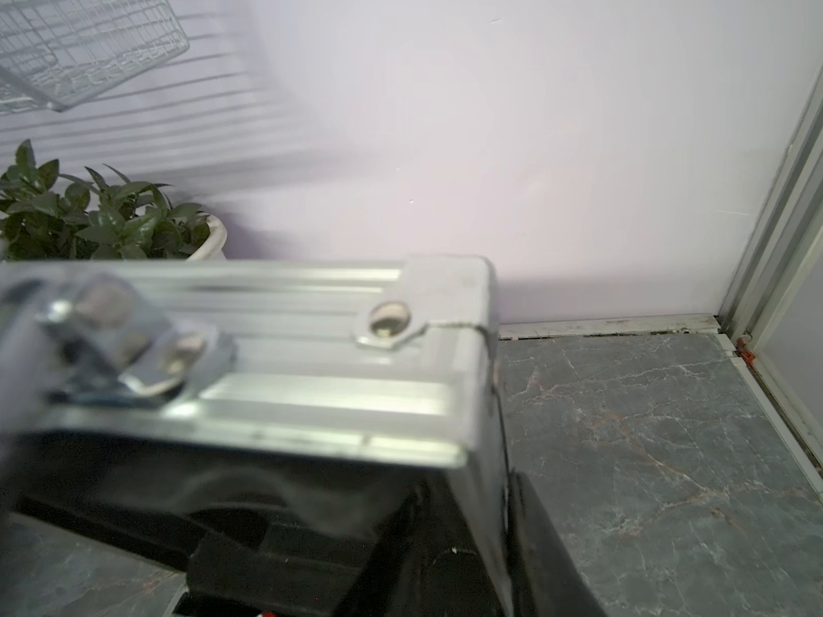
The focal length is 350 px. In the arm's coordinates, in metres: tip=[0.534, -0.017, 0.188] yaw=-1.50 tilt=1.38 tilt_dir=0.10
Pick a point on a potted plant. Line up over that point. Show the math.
Potted plant: pixel (97, 221)
Going straight down, the gripper lands: below the image
Error right in the image ≈ -0.262 m
Error up in the image ≈ 0.180 m
Image right, in the arm's axes = (cos(yaw), sin(yaw)) = (cos(-1.50), sin(-1.50)) = (0.071, -0.997)
Image up, in the arm's axes = (-sin(yaw), cos(yaw)) = (0.997, 0.071)
Move = error right × image right + error up × image up = -0.262 × (0.071, -0.997) + 0.180 × (0.997, 0.071) = (0.161, 0.274) m
New position = tip + move = (0.534, -0.017) + (0.161, 0.274) = (0.695, 0.257) m
Distance to move = √(0.161² + 0.274²) = 0.318 m
Lined up to begin with (within 0.02 m)? 0.318 ≥ 0.02, so no
